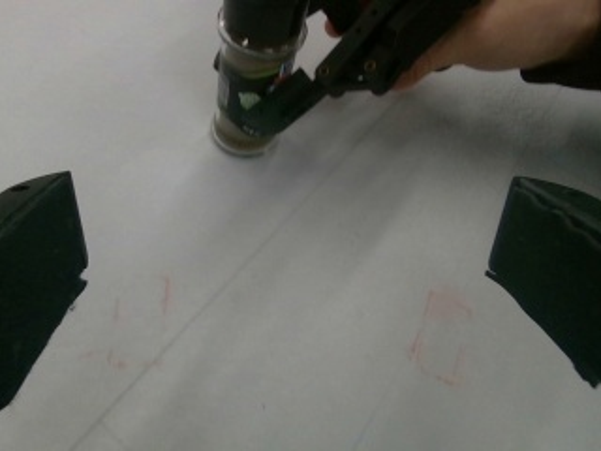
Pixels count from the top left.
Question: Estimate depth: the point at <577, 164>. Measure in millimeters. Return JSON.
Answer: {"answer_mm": 308}

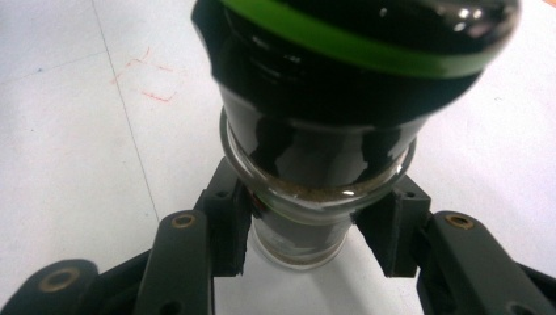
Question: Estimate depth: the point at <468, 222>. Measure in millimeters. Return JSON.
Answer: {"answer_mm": 67}

